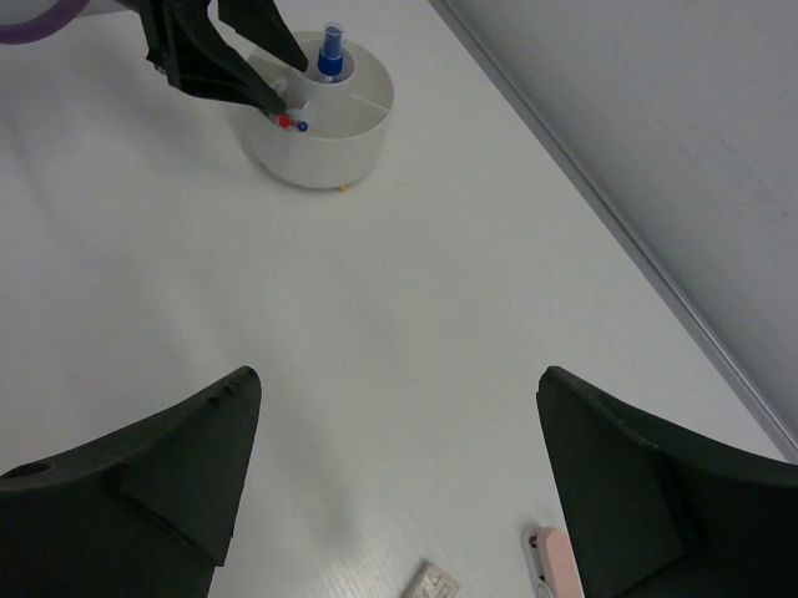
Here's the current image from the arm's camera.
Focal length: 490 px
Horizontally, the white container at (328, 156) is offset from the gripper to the left.
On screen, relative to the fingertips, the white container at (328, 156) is higher.
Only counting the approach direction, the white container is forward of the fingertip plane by 13 in.
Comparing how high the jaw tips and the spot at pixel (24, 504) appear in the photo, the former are higher.
